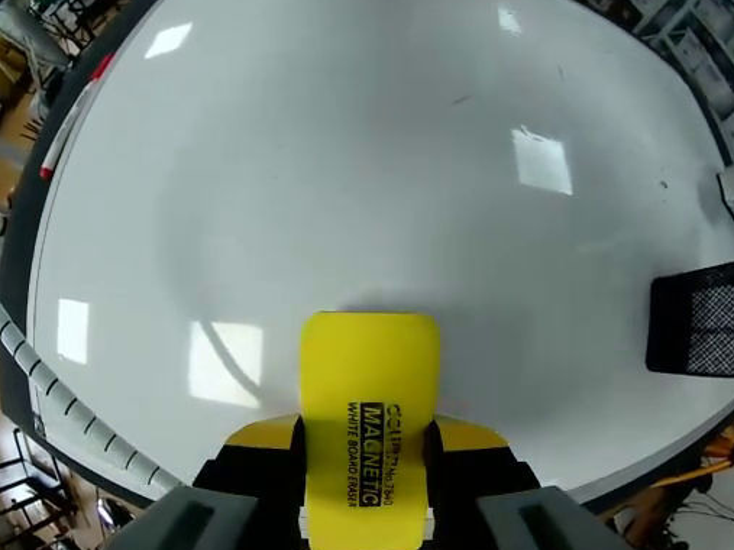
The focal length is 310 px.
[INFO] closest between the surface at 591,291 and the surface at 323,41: surface at 591,291
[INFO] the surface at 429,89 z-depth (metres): 0.171
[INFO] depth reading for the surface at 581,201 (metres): 0.163
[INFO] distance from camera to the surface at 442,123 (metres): 0.167
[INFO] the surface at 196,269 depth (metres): 0.146
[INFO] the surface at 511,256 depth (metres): 0.154
